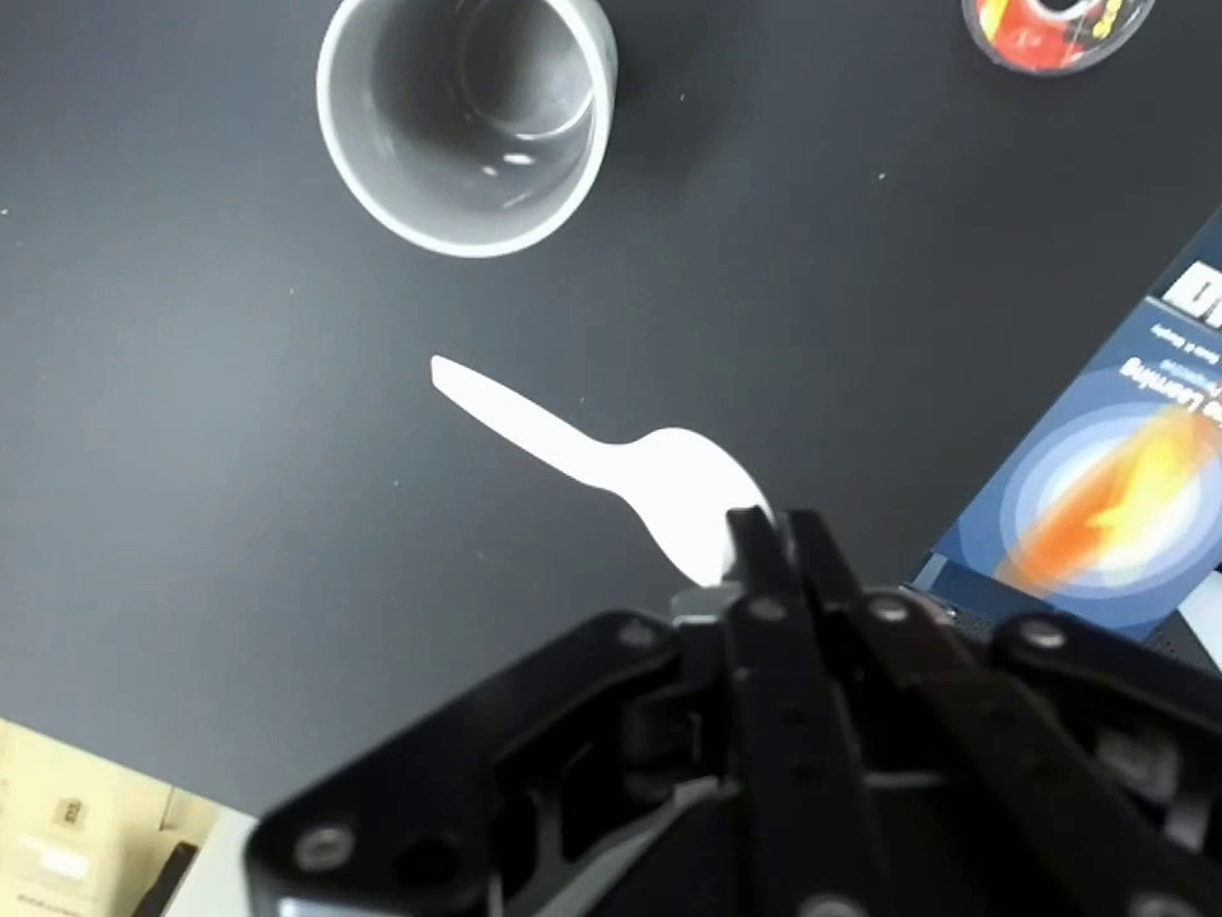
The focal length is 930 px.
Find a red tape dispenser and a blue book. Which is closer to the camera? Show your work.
Red tape dispenser: pixel (1072, 42), depth ~ 34.3 cm
Blue book: pixel (1185, 431), depth ~ 67.7 cm
Comparison: 34.3 < 67.7
Answer: red tape dispenser
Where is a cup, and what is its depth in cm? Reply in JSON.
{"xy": [467, 84], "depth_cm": 37.9}
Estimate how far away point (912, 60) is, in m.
0.37
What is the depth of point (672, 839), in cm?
9.0
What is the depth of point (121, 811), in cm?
183.7
